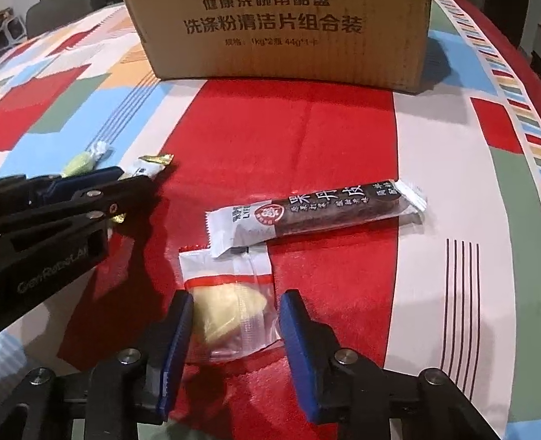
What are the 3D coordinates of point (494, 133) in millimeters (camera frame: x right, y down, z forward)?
(170, -62, 180)

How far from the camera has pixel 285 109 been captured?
0.21m

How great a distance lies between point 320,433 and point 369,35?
229mm

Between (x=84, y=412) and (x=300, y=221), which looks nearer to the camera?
(x=84, y=412)

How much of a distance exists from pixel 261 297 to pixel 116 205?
0.08 metres

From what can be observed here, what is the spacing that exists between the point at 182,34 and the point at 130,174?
126 millimetres

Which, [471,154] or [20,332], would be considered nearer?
[20,332]

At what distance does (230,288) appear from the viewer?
130 millimetres

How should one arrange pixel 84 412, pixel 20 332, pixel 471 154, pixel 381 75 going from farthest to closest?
pixel 381 75 → pixel 471 154 → pixel 20 332 → pixel 84 412

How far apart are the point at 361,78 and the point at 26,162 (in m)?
0.31

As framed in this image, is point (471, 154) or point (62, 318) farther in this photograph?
point (471, 154)

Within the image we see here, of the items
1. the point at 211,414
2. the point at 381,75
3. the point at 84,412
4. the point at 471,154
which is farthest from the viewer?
the point at 381,75

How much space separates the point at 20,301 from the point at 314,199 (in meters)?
0.13

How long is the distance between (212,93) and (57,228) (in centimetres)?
17.9

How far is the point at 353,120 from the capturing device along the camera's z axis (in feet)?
0.65

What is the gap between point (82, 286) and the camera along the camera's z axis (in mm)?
150

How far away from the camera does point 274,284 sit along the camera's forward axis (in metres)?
0.14

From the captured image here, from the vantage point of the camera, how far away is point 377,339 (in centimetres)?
12.2

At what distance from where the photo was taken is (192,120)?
218 mm

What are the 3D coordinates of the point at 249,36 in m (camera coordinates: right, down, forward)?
(-0.013, -0.137, 0.202)

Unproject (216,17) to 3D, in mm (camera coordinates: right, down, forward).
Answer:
(-36, -150, 191)

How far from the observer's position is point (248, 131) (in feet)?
0.67

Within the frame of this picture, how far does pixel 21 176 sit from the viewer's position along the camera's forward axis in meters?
0.14
